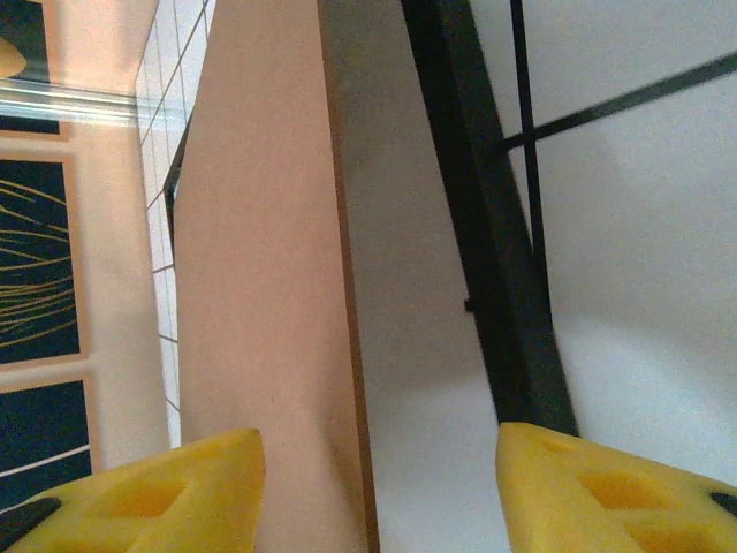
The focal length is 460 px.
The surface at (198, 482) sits 6.8 centimeters from the camera.
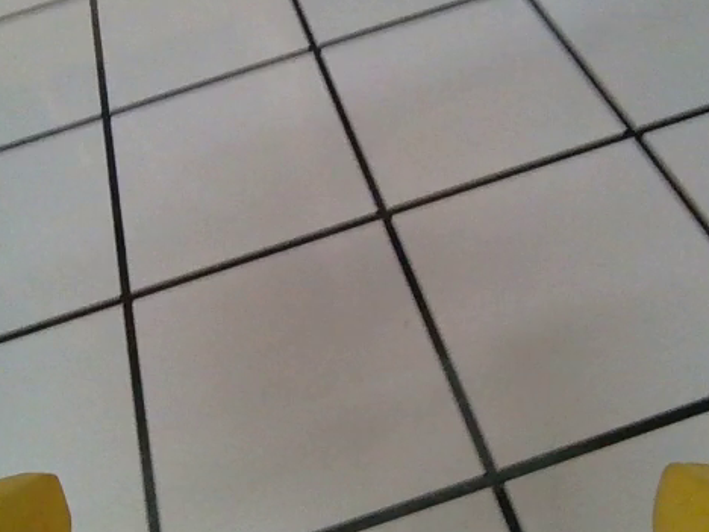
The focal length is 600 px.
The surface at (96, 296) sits 21.9 centimeters from the camera.
